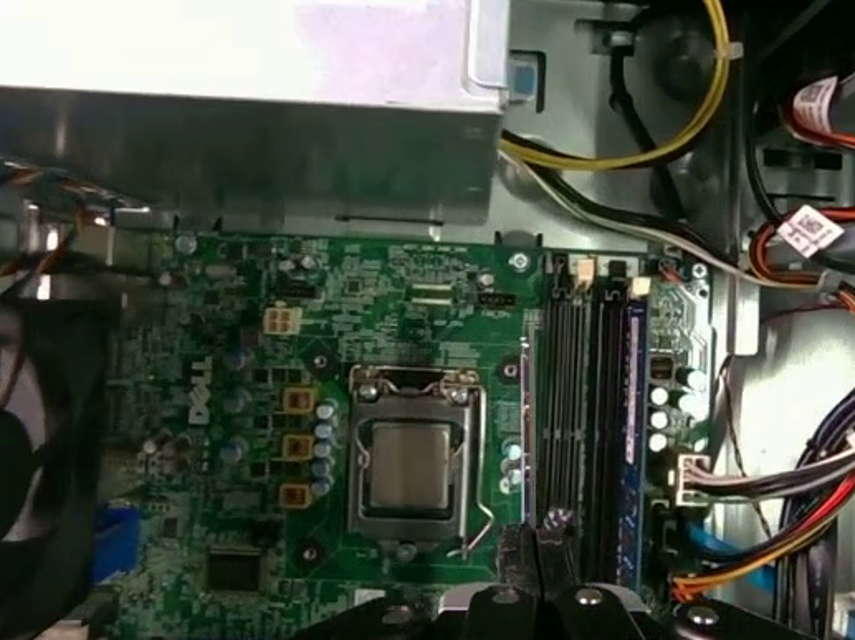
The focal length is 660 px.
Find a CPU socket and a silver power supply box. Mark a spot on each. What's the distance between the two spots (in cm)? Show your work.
CPU socket: pixel (414, 417), depth ≈ 25.3 cm
Silver power supply box: pixel (273, 55), depth ≈ 12.0 cm
Offset in the image plane ≈ 9.2 cm
Depth offset = 25.3 - 12.0 = 13.3 cm
Distance = √(offset in the image plane² + depth offset²) = √(9.2² + 13.3²) = 16.2 cm
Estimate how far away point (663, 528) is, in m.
0.247
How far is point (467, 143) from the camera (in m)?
0.143
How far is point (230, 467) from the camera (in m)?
0.256
